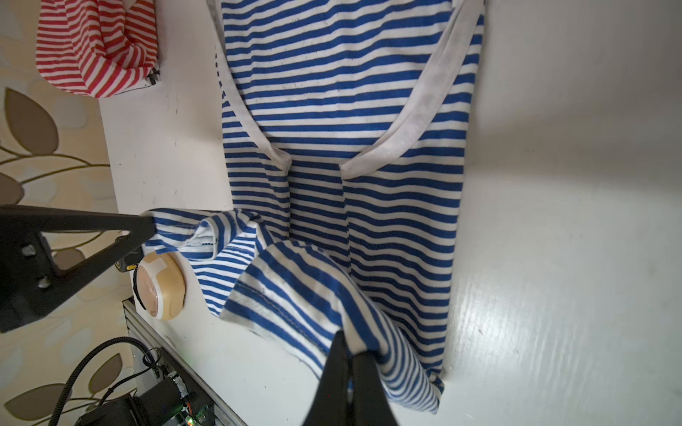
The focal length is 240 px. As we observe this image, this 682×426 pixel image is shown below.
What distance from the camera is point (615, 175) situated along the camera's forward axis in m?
0.113

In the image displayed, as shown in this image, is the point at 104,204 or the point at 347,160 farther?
the point at 104,204

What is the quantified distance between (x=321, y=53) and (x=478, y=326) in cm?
21.6

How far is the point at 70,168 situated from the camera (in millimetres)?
507

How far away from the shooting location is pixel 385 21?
0.155 meters

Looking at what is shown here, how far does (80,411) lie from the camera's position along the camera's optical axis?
0.593m

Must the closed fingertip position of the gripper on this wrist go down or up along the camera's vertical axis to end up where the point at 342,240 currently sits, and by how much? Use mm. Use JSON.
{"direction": "up", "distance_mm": 24}

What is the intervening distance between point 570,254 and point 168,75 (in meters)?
0.442

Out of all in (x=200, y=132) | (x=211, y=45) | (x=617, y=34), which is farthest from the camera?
(x=200, y=132)

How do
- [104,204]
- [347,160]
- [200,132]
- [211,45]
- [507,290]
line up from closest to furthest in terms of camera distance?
[507,290] → [347,160] → [211,45] → [200,132] → [104,204]

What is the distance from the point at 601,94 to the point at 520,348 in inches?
5.36

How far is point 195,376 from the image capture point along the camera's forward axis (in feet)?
1.443

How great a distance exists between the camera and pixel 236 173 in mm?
257

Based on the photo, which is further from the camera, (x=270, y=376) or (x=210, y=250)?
(x=270, y=376)

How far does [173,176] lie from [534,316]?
0.441m

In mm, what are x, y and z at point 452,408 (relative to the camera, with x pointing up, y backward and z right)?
(-141, -178, 77)

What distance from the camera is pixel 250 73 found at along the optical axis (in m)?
0.227

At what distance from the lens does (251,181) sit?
24.7 cm

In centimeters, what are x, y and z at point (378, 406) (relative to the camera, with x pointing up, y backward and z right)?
(-4.7, -6.0, 0.7)

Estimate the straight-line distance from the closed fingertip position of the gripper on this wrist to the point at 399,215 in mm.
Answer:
95

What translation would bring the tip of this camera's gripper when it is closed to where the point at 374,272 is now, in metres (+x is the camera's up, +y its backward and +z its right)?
(0.003, -0.092, 0.022)

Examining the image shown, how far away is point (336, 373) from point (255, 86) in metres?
0.232

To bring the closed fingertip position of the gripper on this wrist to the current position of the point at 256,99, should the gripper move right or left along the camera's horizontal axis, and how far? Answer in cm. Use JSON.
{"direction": "left", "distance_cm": 8.6}

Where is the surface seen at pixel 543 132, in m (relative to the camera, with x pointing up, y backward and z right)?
(0.037, -0.124, 0.101)

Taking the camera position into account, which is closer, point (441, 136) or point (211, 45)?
point (441, 136)

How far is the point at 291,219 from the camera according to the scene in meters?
0.232

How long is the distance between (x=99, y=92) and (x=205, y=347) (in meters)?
0.386
